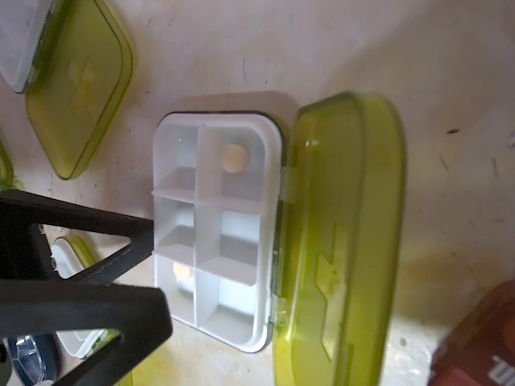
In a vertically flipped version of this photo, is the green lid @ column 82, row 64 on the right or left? left
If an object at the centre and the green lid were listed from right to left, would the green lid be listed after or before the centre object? after
